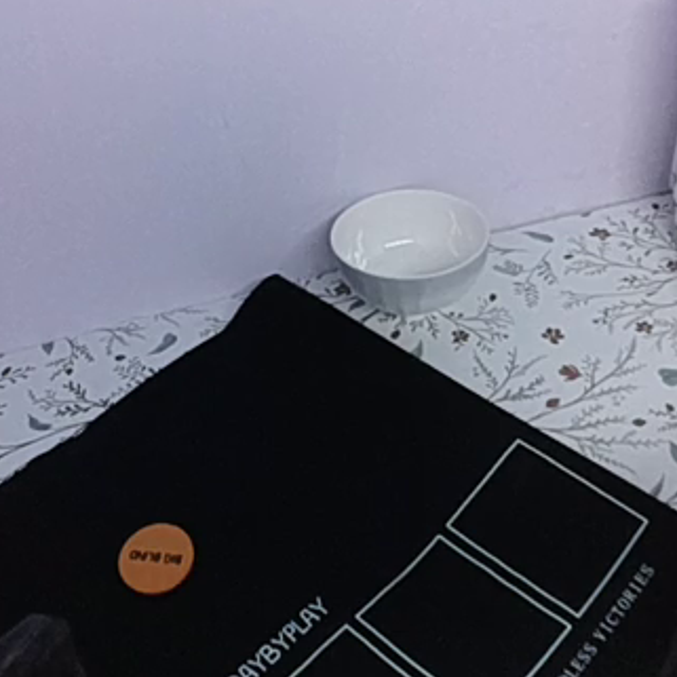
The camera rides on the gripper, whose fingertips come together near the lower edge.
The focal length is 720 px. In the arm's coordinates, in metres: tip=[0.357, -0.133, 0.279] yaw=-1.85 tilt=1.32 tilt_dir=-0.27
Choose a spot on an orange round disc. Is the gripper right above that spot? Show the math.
Orange round disc: at (157, 553)
Where the gripper would land: below the image
Error right in the image ≈ -0.145 m
Error up in the image ≈ 0.175 m
Image right, in the arm's axes = (cos(yaw), sin(yaw)) = (cos(-1.85), sin(-1.85)) = (-0.276, -0.961)
Image up, in the arm's axes = (-sin(yaw), cos(yaw)) = (0.961, -0.276)
Move = error right · image right + error up · image up = -0.145 · (-0.276, -0.961) + 0.175 · (0.961, -0.276) = (0.208, 0.091) m
Target = tip + move = (0.357, -0.133) + (0.208, 0.091) = (0.565, -0.042) m
Distance to move = √(0.208² + 0.091²) = 0.227 m
Lined up (within 0.02 m)? 0.227 ≥ 0.02, so no
